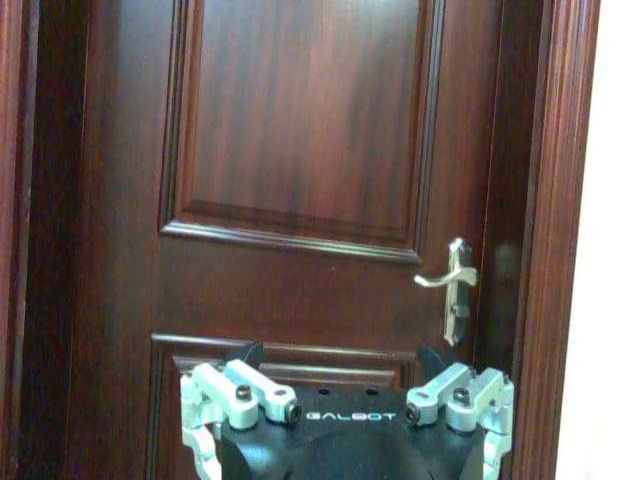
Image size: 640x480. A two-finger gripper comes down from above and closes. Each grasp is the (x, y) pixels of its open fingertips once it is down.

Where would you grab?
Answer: [[438, 264], [438, 289]]

